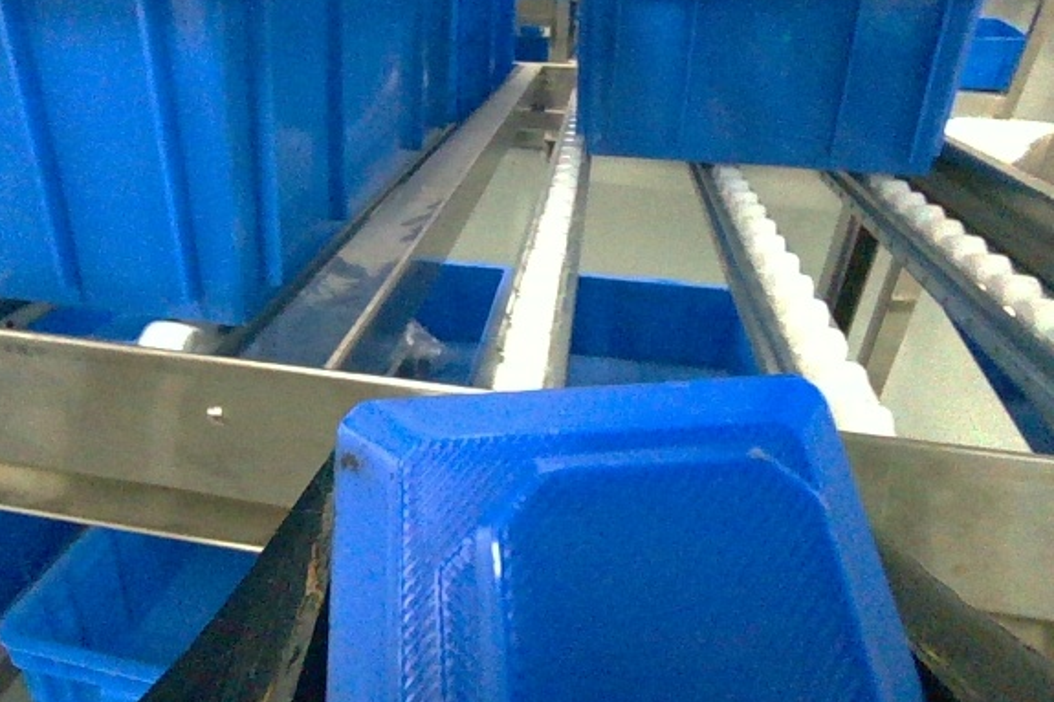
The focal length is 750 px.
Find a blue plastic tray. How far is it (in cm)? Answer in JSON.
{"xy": [811, 70], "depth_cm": 64.6}
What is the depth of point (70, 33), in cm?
29.9
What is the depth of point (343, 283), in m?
0.386
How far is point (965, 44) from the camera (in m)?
0.610
